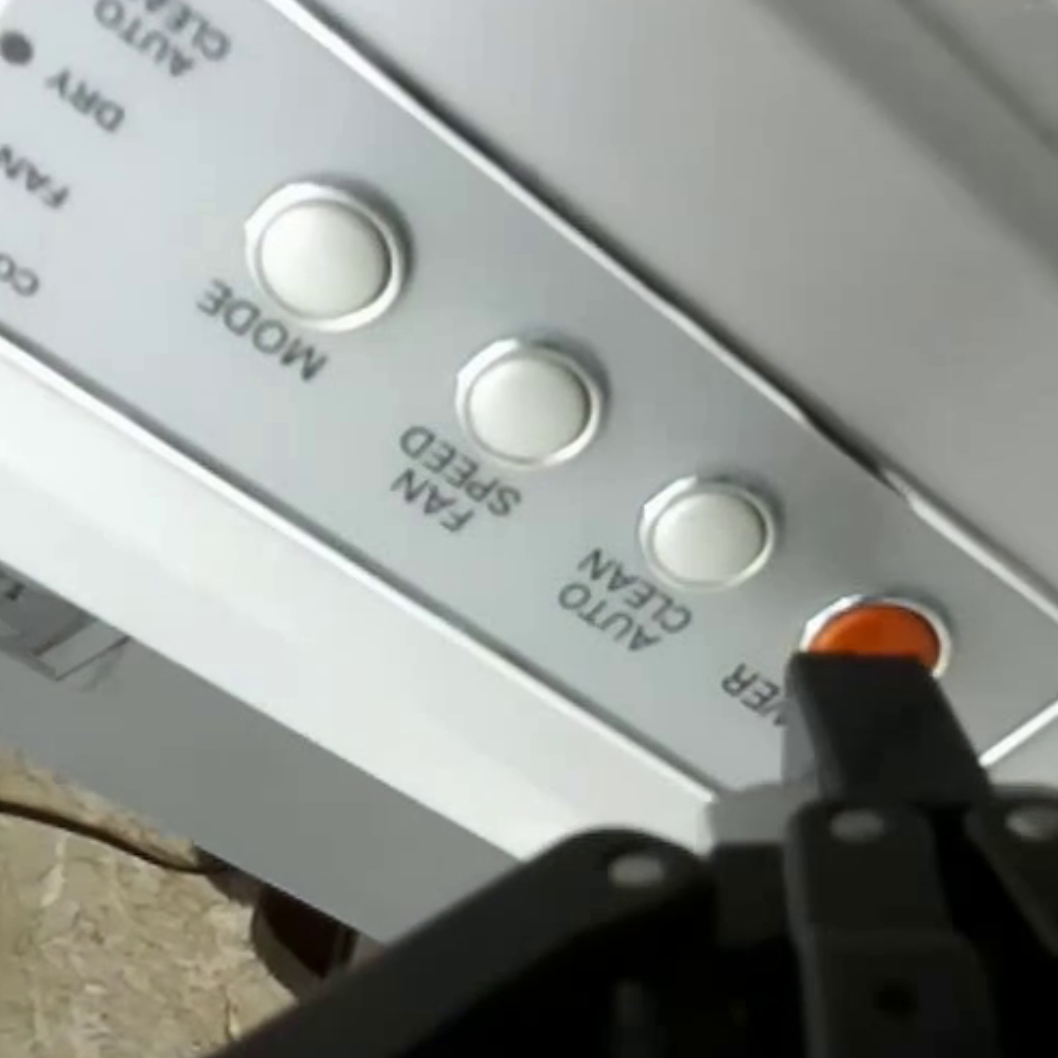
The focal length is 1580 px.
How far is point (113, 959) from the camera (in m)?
0.798
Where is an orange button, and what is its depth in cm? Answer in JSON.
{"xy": [884, 615], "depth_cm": 18.5}
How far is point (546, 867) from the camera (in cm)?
12.0
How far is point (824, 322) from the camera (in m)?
0.164
